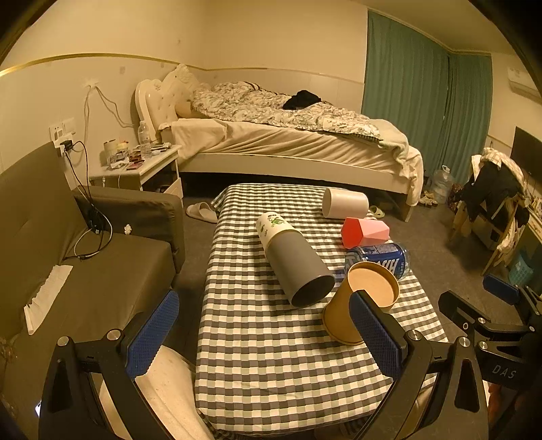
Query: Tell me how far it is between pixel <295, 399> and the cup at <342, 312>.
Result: 4.8 inches
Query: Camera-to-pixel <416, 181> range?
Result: 48.1 inches
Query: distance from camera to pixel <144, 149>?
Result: 35.8 inches
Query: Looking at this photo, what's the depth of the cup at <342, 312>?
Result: 8.9 inches
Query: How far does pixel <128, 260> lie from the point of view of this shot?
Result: 23.6 inches
